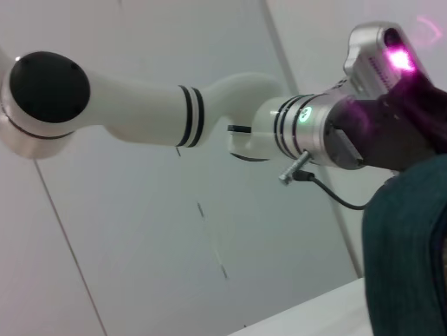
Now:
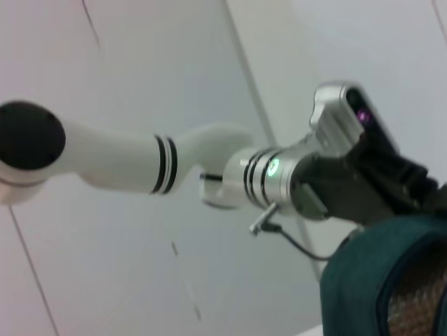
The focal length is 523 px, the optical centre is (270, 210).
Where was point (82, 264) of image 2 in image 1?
[111, 225]
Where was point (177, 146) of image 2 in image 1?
[203, 97]
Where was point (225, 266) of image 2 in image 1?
[251, 227]
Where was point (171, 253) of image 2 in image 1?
[198, 214]
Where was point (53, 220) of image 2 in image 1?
[80, 182]
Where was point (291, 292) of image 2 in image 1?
[318, 251]
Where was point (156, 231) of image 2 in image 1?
[182, 192]
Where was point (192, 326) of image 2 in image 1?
[220, 286]
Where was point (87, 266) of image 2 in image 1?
[115, 227]
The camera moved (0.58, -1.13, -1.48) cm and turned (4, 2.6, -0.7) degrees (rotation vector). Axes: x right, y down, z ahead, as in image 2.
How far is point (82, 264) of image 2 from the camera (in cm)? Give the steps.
Match in image 1: (111, 225)
Lens distortion: small
Corrected for the turn = (111, 225) rotated by (-4, -2.6, 0.7) degrees = (84, 260)
Parallax in y = 260 - 264 = -4 px, too small to triangulate
Depth ≈ 142.1 cm
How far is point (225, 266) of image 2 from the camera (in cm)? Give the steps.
Match in image 1: (251, 227)
Lens distortion: small
Corrected for the turn = (251, 227) rotated by (-4, -2.6, 0.7) degrees = (227, 263)
Parallax in y = 263 - 266 = -3 px, too small to triangulate
Depth ≈ 148.3 cm
